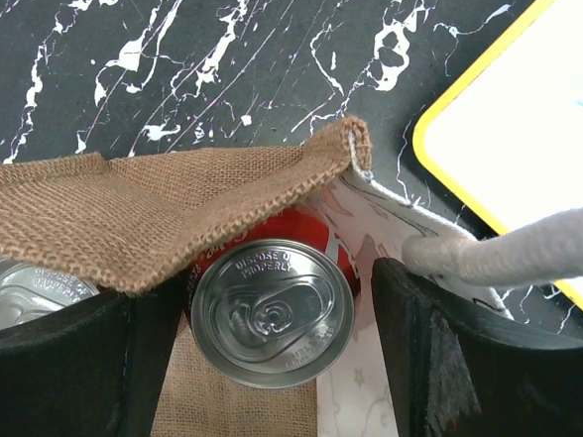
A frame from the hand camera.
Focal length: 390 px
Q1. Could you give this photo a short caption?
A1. Gripper reaching for a red can

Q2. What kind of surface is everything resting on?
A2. It is a black surface with white, marble-like veins.

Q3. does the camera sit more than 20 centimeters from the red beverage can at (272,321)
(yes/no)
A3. no

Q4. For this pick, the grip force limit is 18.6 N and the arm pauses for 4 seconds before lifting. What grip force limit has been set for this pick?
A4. The grip force limit is 18.6 N.

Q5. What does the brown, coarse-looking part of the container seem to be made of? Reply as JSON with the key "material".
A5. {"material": "woven burlap-like fabric"}

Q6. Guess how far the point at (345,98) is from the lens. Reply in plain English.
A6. The point at (345,98) is at a depth of 24.1 centimeters.

